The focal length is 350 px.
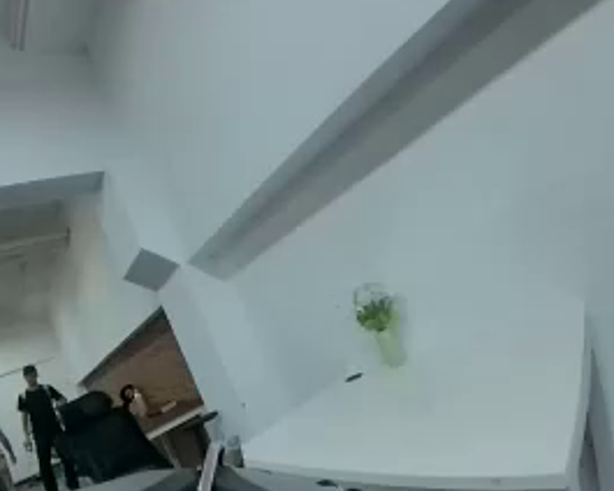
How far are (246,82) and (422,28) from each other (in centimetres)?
61.4

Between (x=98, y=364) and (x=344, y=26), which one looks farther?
(x=98, y=364)

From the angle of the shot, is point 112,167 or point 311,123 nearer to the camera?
point 311,123

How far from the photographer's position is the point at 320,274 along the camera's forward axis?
135.5 cm

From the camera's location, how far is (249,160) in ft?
4.114

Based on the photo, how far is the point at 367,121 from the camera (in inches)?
43.92

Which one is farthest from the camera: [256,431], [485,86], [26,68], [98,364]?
[98,364]

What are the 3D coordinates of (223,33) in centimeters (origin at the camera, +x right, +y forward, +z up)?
(-26.8, 119.3, 79.0)

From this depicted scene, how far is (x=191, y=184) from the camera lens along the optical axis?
1.532 m

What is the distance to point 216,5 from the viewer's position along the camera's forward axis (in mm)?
1178

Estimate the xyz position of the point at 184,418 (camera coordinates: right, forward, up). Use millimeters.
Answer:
(-741, 1934, -1091)

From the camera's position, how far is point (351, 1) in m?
0.874

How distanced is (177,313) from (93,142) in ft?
3.709

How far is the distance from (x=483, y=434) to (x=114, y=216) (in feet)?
6.223

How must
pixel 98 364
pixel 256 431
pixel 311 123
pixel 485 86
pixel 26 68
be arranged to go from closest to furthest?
pixel 485 86
pixel 311 123
pixel 256 431
pixel 26 68
pixel 98 364

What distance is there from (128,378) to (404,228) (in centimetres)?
392.3

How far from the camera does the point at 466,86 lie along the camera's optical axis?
2.976 feet

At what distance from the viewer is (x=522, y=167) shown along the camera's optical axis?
2.820 ft

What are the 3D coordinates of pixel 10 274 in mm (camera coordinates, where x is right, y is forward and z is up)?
(-4079, 3742, -288)

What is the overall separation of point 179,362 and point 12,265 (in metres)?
3.112

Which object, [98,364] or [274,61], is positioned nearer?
[274,61]

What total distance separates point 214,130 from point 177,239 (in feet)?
2.131

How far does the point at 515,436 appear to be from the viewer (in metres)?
0.472
